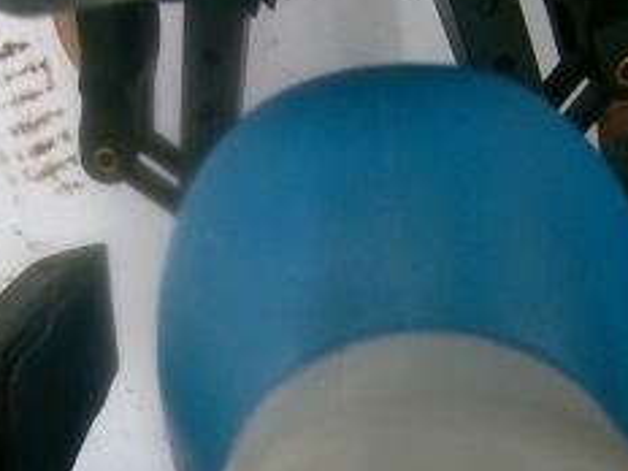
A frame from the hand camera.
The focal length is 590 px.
Q: In three-dimensional space, how far apart are the surface at (52,445) and the surface at (85,377)?
A: Around 0.013 meters.
Q: What margin of depth does the surface at (144,426) have over the surface at (131,101)?
A: The surface at (144,426) is 0.193 meters farther back.
Q: How far off is the surface at (52,445) from whoever took this picture?
A: The surface at (52,445) sits about 0.080 meters away.
Q: which is deeper the surface at (521,74) or the surface at (9,47)
A: The surface at (9,47) is the farther one.
Q: what is distance of the surface at (304,36) to the camera
A: Its depth is about 0.249 meters.
Q: In this picture, how far from the camera is the surface at (85,377)?
A: 0.091 meters from the camera.
